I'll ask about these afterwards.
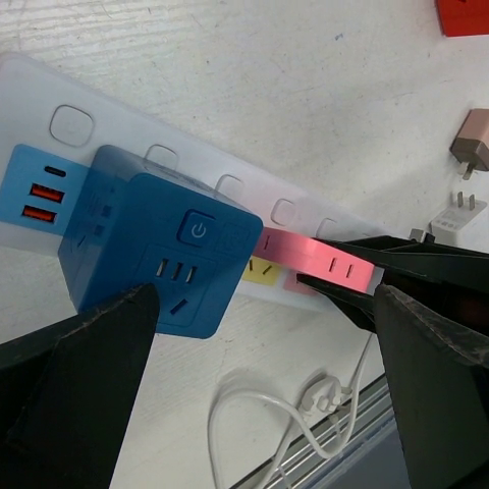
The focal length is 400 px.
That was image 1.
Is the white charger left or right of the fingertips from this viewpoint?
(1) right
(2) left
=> 1
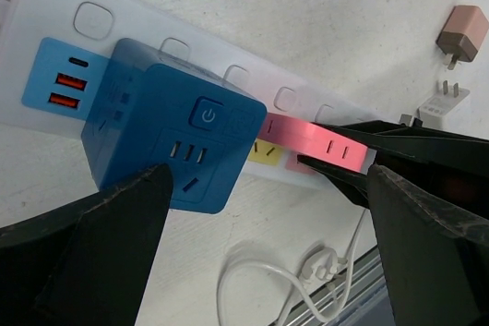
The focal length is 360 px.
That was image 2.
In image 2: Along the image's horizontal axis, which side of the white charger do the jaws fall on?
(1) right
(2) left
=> 2
